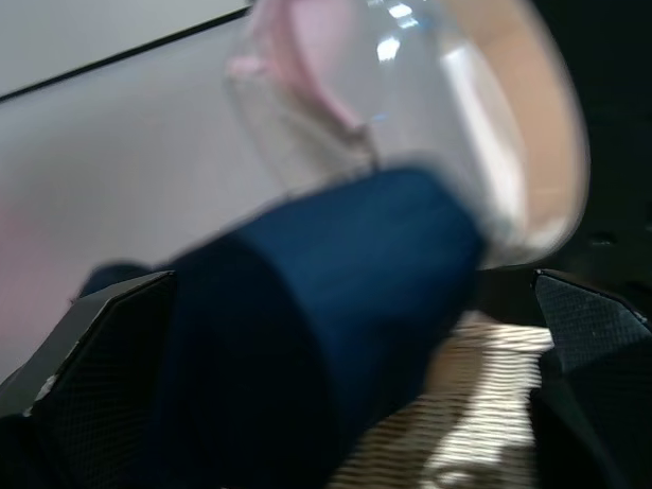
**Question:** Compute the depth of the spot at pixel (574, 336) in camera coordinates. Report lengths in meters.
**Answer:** about 0.09 m

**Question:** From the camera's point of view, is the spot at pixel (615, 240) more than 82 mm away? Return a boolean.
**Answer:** true

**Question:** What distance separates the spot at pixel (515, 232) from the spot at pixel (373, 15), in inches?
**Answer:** about 5 in

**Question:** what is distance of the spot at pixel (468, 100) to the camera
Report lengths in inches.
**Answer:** about 8 in

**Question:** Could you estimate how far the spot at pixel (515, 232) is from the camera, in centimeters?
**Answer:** about 23 cm

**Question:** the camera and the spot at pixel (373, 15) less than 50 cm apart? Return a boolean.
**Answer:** true

